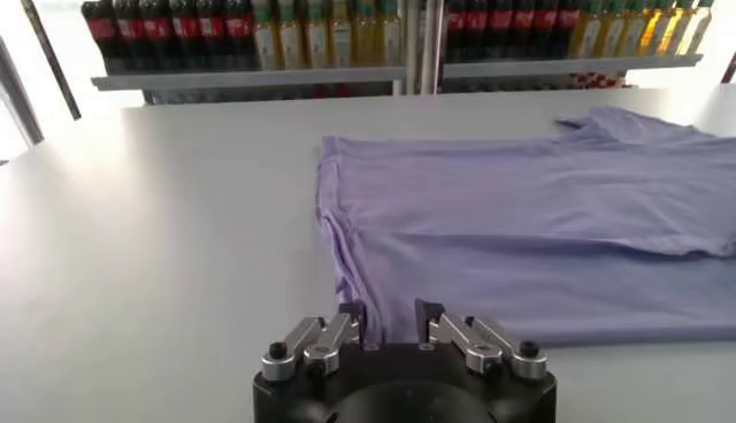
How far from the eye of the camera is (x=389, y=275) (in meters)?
0.291

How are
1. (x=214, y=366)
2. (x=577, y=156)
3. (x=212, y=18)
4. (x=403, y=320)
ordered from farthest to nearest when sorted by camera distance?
1. (x=212, y=18)
2. (x=577, y=156)
3. (x=403, y=320)
4. (x=214, y=366)

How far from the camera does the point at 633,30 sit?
3.842 ft

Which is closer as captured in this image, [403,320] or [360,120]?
[403,320]

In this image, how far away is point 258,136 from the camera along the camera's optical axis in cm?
52.2

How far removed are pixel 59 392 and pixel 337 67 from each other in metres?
1.072

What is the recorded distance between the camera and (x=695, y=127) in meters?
0.534

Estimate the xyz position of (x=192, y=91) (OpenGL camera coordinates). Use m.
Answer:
(-0.602, 0.432, -1.295)

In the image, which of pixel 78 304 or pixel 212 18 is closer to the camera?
pixel 78 304

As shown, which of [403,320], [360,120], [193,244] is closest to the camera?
[403,320]

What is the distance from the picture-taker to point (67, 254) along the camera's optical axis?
32.1 cm

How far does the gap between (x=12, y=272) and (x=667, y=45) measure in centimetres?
165.7

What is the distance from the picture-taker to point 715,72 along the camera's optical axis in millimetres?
1306

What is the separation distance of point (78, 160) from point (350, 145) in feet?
1.105

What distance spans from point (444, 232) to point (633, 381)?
165 millimetres

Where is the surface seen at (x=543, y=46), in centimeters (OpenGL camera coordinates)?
(54.8, 53.3, -117.7)

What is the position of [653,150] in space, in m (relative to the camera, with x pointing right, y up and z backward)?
(0.363, 0.086, -0.478)

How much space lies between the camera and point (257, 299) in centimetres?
28.1

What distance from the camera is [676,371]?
23.1 cm

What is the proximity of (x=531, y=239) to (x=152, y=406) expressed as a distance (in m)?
0.293

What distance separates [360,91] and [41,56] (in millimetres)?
1413

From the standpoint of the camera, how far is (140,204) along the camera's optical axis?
0.386 metres

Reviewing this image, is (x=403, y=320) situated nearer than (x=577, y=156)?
Yes
